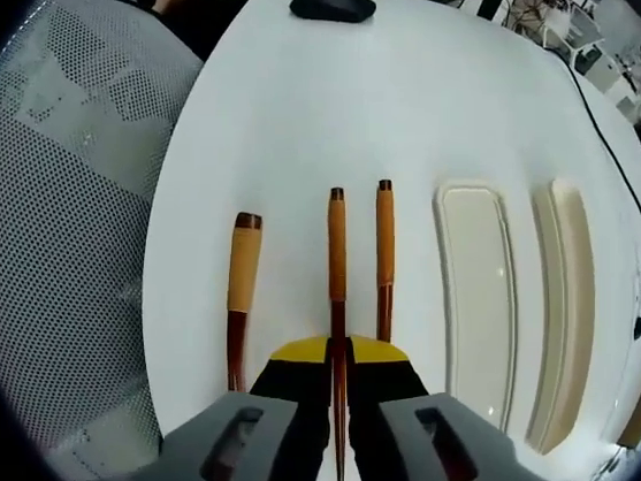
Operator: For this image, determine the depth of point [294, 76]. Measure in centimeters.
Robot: 17
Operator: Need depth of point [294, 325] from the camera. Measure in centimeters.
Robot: 13
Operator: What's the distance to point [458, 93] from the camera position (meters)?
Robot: 0.16
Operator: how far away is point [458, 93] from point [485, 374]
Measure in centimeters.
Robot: 23
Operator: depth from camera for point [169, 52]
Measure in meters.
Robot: 0.15
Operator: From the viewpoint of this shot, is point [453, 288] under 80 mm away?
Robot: no
